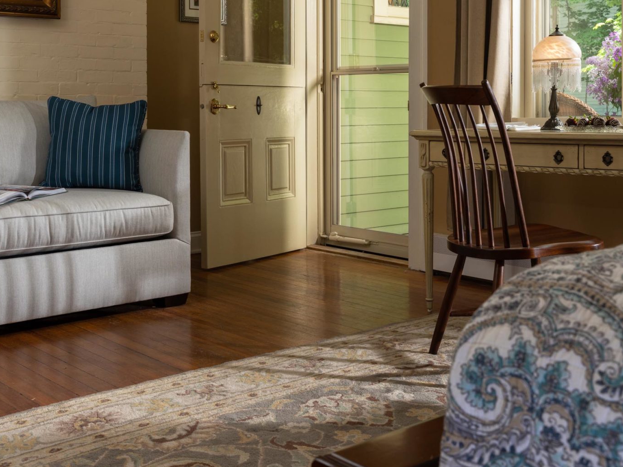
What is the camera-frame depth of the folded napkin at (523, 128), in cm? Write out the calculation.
Opposite edges: (506, 127), (540, 127)
Actual span across the line of sight ~ 14.2 cm
Span in the image = 540 - 506 = 34 px
Focal length ~ 800 px
Depth = focal length * actual span / span in the image = 800 * 14.2 / 34 = 334.1 cm
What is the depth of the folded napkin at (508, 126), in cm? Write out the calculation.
Opposite edges: (476, 126), (539, 126)
Actual span across the line of sight ~ 27.4 cm
Span in the image = 539 - 476 = 63 px
Depth = focal length * actual span / span in the image = 800 * 27.4 / 63 = 347.9 cm
